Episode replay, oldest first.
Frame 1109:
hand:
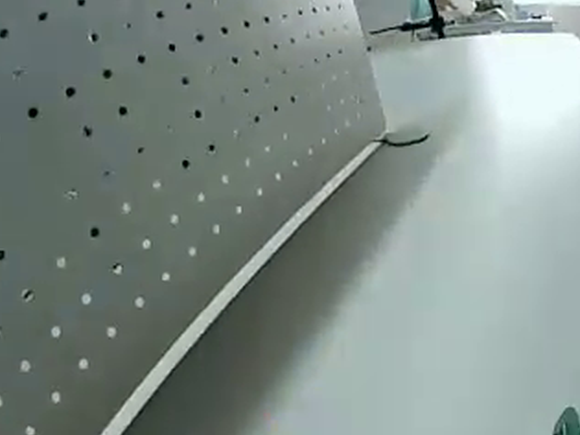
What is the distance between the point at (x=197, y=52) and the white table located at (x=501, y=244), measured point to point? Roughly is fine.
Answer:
roughly 0.24 m
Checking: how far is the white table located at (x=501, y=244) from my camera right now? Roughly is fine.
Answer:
roughly 0.23 m
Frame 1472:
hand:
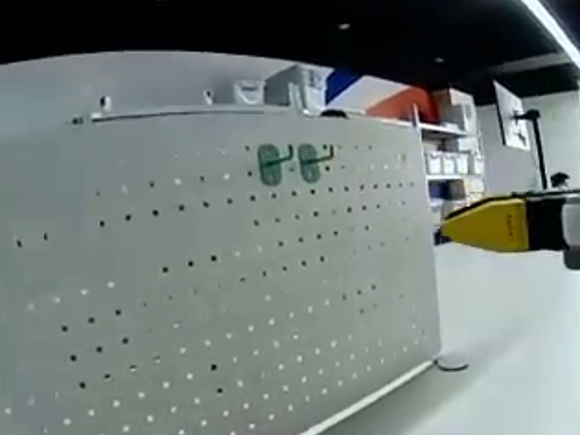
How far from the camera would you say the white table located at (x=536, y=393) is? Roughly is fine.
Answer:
roughly 0.38 m
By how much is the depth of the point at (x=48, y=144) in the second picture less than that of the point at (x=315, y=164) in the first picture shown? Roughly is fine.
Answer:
0.08 m
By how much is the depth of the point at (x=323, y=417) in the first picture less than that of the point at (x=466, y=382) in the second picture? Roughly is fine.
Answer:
0.30 m
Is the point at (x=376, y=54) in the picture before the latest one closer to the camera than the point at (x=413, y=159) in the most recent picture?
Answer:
no
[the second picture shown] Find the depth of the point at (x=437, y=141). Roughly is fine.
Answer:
roughly 4.37 m
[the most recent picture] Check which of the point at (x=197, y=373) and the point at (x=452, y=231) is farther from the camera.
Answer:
the point at (x=197, y=373)
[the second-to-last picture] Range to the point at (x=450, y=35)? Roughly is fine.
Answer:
roughly 2.93 m
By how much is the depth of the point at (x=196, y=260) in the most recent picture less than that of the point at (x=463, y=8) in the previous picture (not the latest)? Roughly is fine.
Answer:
3.97 m
